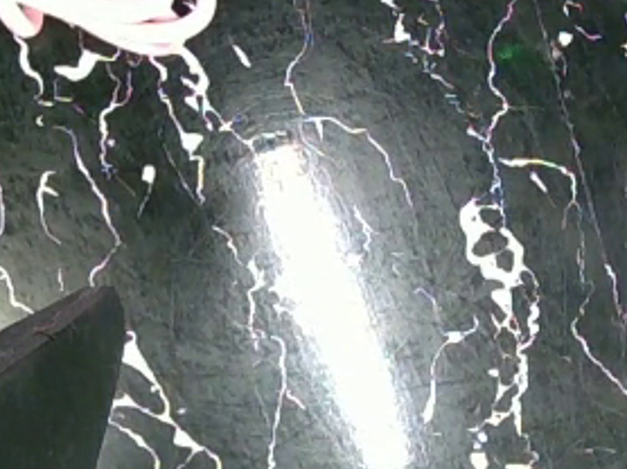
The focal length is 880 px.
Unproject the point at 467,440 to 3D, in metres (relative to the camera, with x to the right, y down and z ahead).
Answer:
(0.069, 0.092, 0.390)

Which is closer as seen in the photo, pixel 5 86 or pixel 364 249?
pixel 5 86

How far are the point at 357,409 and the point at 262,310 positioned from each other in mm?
60

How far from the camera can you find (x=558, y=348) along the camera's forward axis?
39.4 centimetres

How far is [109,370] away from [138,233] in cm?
20.8

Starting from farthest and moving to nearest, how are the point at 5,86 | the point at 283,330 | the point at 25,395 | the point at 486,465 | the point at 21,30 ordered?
1. the point at 486,465
2. the point at 283,330
3. the point at 5,86
4. the point at 21,30
5. the point at 25,395

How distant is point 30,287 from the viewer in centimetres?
34.6

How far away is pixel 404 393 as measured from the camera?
1.251 feet

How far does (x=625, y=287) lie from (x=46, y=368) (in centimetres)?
33.1

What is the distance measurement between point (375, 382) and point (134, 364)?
100 mm

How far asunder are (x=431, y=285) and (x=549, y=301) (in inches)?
2.24

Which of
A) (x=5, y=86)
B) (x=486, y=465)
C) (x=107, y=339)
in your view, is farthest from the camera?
(x=486, y=465)

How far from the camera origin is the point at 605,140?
1.275 feet

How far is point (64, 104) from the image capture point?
34.1cm

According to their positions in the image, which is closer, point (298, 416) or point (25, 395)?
point (25, 395)

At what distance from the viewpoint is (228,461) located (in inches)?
14.51

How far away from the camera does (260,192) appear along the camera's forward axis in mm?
360

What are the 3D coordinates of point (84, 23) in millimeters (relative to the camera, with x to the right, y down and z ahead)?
(-78, -72, 305)

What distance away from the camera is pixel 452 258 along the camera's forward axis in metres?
0.380

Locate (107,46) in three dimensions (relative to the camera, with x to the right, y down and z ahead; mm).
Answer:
(-79, -72, 342)

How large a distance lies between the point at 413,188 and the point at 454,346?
2.83 inches

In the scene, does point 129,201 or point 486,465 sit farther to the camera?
point 486,465

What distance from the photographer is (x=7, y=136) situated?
13.33 inches
